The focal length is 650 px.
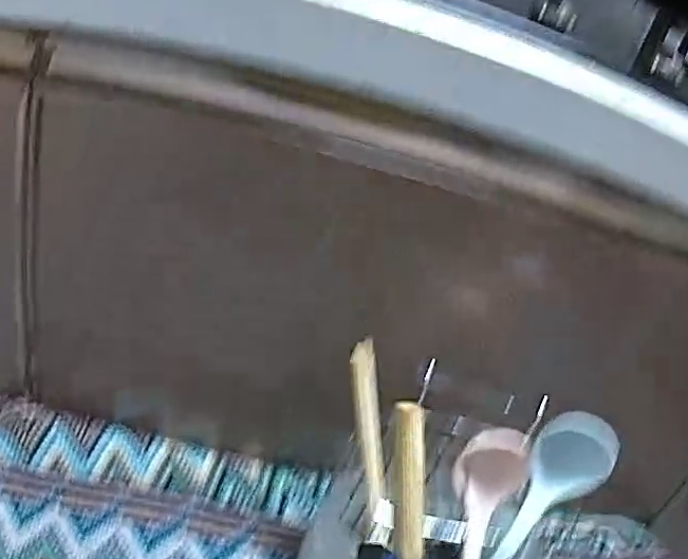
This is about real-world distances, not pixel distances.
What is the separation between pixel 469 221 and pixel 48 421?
1.110ft

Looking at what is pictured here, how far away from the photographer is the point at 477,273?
39.4 centimetres

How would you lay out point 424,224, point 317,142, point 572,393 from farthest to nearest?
point 572,393
point 424,224
point 317,142

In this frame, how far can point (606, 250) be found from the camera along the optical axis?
38.1cm

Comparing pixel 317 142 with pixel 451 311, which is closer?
pixel 317 142

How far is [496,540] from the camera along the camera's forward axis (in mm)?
373

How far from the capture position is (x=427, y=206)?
1.209ft

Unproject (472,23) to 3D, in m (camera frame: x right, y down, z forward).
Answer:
(0.074, -0.159, 0.372)

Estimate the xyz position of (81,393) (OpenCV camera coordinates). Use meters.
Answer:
(-0.199, 0.079, 0.456)

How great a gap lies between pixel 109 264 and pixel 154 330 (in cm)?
5.7

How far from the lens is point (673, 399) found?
0.45 m

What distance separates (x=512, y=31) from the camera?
403 mm

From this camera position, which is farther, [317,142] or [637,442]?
[637,442]

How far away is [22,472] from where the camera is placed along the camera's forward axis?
0.41m

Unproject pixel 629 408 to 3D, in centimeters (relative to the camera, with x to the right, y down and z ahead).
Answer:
(21.9, 9.5, 45.8)

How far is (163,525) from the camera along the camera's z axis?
1.354 ft

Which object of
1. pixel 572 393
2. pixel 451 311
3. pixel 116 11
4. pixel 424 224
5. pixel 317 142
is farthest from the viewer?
pixel 572 393

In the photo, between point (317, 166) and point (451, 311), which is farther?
point (451, 311)

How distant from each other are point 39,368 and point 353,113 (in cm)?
29.3

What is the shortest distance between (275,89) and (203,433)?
0.884ft

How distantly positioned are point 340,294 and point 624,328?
0.19 m

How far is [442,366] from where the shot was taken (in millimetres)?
437

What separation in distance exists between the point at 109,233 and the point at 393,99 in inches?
7.35
